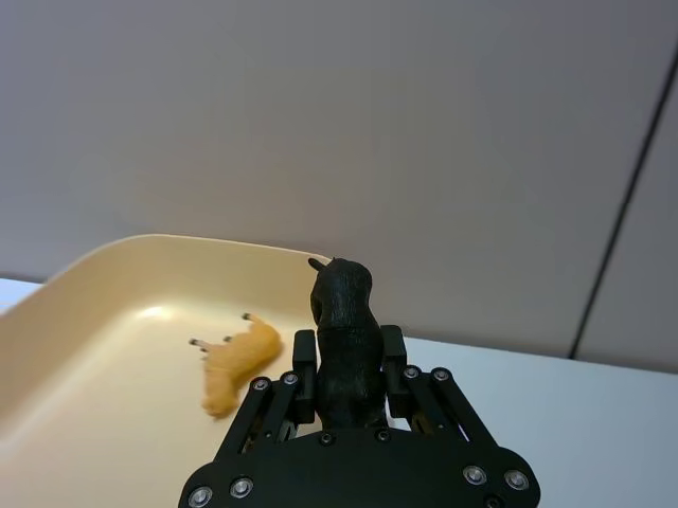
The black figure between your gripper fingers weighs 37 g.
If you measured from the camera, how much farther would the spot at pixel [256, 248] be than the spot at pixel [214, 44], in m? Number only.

0.079

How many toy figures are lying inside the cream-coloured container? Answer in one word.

One

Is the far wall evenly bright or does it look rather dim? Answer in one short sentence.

The far wall looks rather dim.

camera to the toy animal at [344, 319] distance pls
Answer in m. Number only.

0.162

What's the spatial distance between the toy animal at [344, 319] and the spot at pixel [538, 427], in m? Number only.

0.211

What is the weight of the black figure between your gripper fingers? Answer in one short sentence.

The black figure weighs 37 g.

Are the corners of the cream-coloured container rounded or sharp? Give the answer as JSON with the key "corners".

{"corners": "rounded"}

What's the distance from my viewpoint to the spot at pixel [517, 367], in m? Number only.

0.330

